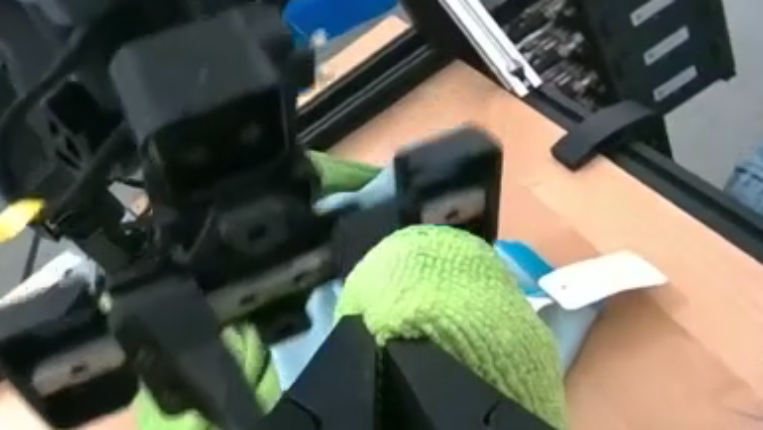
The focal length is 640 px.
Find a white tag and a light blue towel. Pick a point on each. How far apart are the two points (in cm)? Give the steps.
White tag: pixel (585, 282), depth ≈ 30.5 cm
Light blue towel: pixel (569, 323), depth ≈ 30.1 cm
Difference in the image plane ≈ 2.1 cm
Depth difference = 30.5 − 30.1 = 0.4 cm
Total distance = √(difference in the image plane² + depth difference²) = √(2.1² + 0.4²) = 2.1 cm
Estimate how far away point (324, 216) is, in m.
0.23
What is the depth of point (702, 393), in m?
0.26
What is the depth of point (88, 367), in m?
0.22
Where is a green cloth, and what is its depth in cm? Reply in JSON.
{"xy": [433, 284], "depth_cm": 10.3}
